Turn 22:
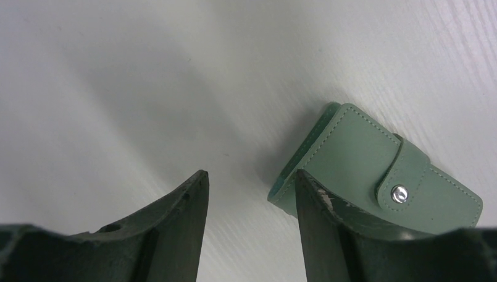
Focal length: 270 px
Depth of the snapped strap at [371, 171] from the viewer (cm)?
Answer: 15.2 cm
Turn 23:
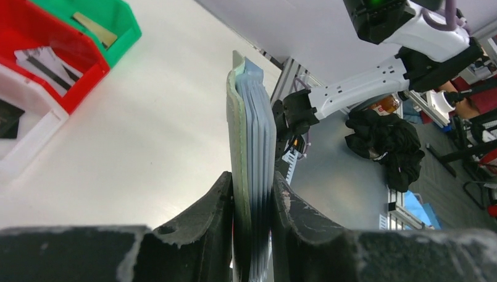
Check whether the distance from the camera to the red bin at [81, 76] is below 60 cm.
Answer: yes
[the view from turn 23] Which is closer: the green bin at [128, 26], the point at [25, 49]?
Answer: the point at [25, 49]
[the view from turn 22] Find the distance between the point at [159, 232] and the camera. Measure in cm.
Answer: 7.1 cm
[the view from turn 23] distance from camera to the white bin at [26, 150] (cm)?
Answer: 38.7 cm
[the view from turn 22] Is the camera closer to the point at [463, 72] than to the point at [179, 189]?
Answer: no
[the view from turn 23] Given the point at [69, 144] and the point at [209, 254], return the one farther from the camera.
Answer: the point at [69, 144]
